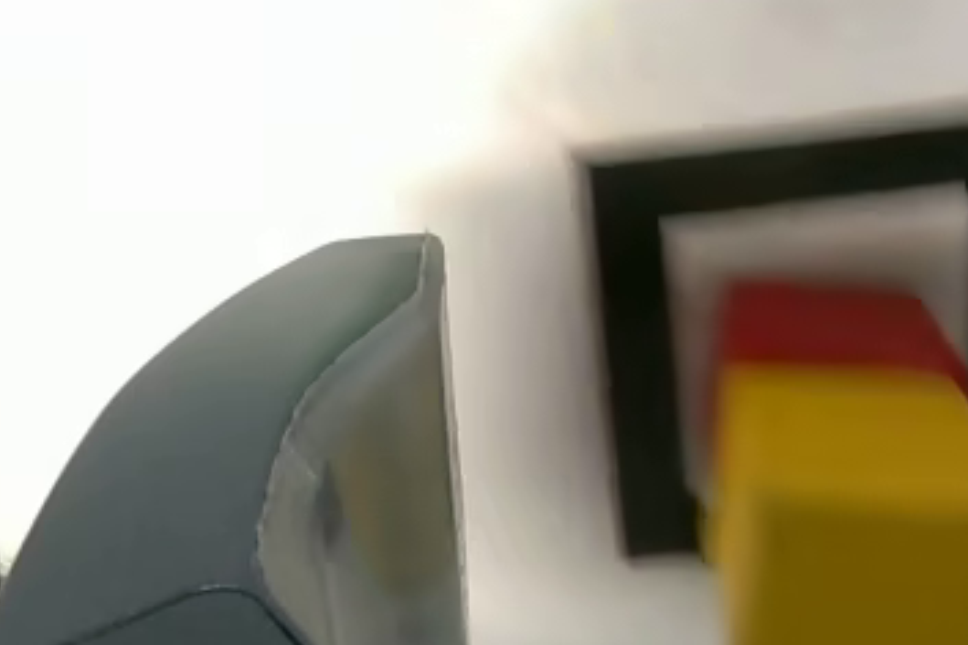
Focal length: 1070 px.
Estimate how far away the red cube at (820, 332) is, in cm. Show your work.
Physical size ~ 4.4 cm
Endpoints: (722, 320), (956, 350)
Size in the image = sqrt((956 - 722)**2 + (350 - 320)**2) = 236 px
Distance from the camera = focal length * physical size / size in the image = 1070 * 4.4 / 236 = 19.9 cm
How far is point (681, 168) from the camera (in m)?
0.221
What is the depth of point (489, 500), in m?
0.265
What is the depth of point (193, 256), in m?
0.244
